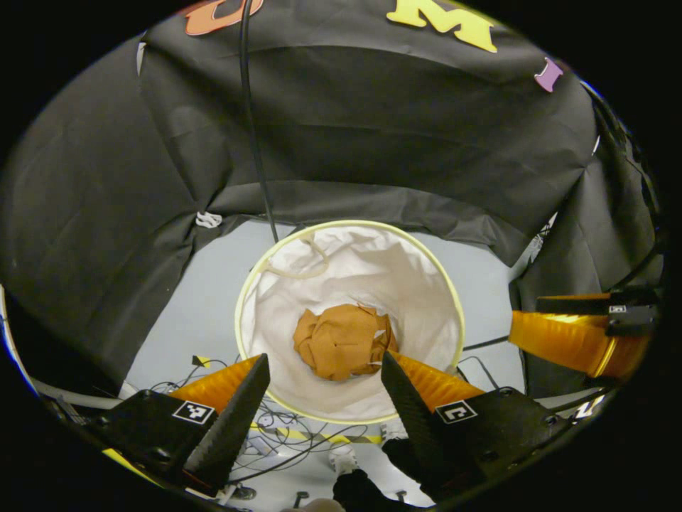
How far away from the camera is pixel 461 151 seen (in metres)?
0.63

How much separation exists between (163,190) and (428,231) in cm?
115.3

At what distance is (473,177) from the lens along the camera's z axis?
28.42 inches

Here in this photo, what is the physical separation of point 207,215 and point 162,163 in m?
0.37

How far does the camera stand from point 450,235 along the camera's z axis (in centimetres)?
95.4

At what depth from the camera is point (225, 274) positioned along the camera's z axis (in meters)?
0.85

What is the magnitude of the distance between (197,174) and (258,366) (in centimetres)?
94.6

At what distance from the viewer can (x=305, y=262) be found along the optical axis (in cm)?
41.1

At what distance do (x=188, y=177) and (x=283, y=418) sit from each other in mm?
1041

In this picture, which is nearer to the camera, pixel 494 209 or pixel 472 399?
pixel 472 399

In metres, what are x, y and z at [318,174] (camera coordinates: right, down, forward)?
(-0.080, -0.345, 0.795)

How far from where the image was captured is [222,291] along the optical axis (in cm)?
80.9

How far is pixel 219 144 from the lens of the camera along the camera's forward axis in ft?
2.23

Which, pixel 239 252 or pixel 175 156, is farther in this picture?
pixel 239 252

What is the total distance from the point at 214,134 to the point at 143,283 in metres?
0.80

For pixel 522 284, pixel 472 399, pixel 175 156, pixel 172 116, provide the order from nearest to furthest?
pixel 472 399, pixel 172 116, pixel 175 156, pixel 522 284

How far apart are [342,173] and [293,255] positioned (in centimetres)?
52.7

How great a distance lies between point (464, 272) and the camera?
0.89m

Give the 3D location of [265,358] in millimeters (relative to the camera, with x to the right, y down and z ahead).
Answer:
(-51, 80, 135)

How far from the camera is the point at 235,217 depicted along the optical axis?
95.9 cm

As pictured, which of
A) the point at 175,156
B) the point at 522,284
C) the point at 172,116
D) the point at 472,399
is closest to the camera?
the point at 472,399

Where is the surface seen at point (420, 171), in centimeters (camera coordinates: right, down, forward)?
(29.2, -34.9, 73.6)

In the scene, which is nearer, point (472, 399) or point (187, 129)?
point (472, 399)
